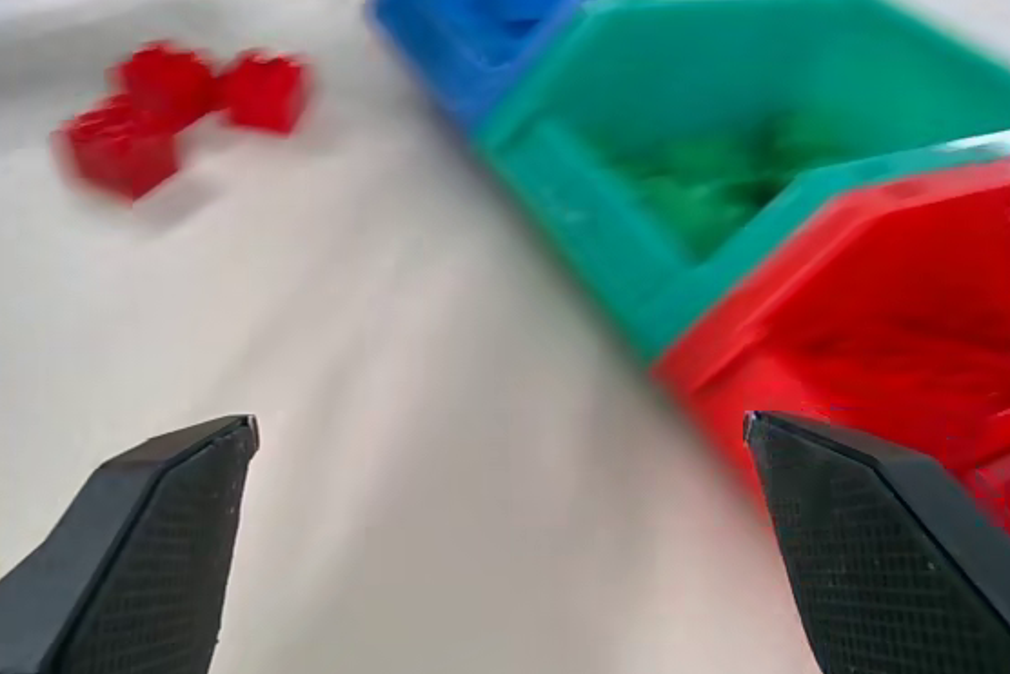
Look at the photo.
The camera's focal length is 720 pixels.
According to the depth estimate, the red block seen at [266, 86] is 294 mm from the camera.
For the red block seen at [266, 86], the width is 34 mm.
